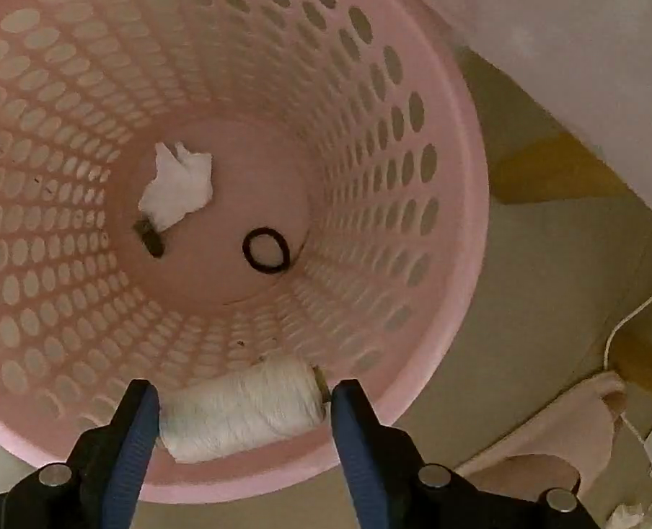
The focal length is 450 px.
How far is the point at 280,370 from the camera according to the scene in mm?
123

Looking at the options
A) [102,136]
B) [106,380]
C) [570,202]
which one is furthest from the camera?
[570,202]

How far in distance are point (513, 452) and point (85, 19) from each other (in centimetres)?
46.8

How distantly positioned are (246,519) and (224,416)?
336mm

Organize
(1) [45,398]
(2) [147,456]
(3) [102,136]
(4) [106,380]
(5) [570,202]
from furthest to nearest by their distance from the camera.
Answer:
(5) [570,202] > (3) [102,136] > (4) [106,380] > (1) [45,398] > (2) [147,456]

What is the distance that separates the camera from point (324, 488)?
38.3 cm

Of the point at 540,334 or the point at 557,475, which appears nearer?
the point at 557,475

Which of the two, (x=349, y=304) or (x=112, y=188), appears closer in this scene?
(x=349, y=304)

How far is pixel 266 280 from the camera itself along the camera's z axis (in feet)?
1.156

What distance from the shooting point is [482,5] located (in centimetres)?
9.1

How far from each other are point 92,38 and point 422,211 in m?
0.189

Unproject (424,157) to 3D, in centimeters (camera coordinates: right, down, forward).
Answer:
(4.1, -4.3, 17.5)

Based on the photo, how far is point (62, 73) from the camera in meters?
0.197

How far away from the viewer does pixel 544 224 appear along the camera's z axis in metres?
0.382

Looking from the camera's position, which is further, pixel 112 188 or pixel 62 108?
pixel 112 188

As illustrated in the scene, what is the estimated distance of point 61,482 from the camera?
2.53 inches

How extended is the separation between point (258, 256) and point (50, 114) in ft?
0.631

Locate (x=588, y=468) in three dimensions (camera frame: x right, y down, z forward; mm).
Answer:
(259, 186, 336)

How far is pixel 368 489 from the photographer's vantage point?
8.2 cm

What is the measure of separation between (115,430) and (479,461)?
0.390 metres

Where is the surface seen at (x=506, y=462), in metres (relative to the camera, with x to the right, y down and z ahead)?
(0.179, 0.183, 0.368)

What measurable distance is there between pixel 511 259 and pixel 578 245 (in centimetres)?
8.4

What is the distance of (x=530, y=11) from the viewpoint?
0.255 ft
